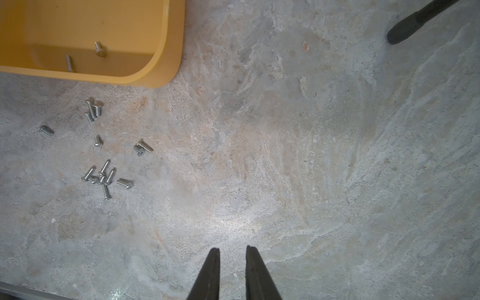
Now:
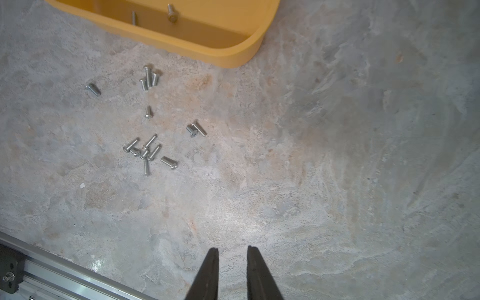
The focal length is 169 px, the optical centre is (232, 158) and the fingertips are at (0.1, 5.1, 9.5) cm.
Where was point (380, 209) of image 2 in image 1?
[322, 187]
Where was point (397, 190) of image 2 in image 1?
[334, 166]
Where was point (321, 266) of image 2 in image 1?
[282, 252]
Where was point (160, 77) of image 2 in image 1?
[102, 108]
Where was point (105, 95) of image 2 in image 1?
[58, 134]
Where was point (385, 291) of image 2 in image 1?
[346, 264]
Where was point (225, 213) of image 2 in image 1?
[185, 220]
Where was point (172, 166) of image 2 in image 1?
[127, 185]
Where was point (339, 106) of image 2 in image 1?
[263, 100]
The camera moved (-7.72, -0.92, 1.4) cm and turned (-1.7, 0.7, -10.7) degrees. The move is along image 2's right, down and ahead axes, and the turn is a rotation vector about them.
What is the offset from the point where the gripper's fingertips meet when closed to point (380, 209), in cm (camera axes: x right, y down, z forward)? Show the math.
In image 1: (322, 187)
Lens distortion: small
With the camera's turn undone = (322, 187) rotated by (1.7, -0.7, 10.7) degrees = (312, 198)
Shift in x = 312 - 380 = -68 px
Pixels from centre = 312 - 232 = 80 px
Depth = (focal length * move right - pixels from centre * move ahead) / shift = (169 * (-7.72) - 80 * 1.4) / (-68) = (-1304.68 - 112) / (-68) = -1416.68 / (-68) = 20.8 cm
Right of the camera ~ 18.3 cm
Down from the camera ~ 5.8 cm
Offset = (right, down, depth) - fingertips = (18.3, 5.8, 20.8) - (0.1, 5.1, 9.5) = (18.2, 0.7, 11.3) cm
Between the fingers? no
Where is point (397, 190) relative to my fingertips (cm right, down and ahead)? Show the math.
In image 1: (334, 166)
Lens distortion: small
With the camera's turn undone = (334, 166) rotated by (1.7, -0.7, 10.7) degrees = (328, 179)
Shift in x = 328 - 397 = -69 px
Pixels from centre = 328 - 232 = 96 px
Depth = (focal length * move right - pixels from centre * move ahead) / shift = (169 * (-7.72) - 96 * 1.4) / (-69) = (-1304.68 - 134.4) / (-69) = -1439.08 / (-69) = 20.9 cm
Right of the camera ~ 20.5 cm
Down from the camera ~ 3.6 cm
Offset = (right, down, depth) - fingertips = (20.5, 3.6, 20.9) - (0.1, 5.1, 9.5) = (20.4, -1.5, 11.4) cm
Between the fingers? no
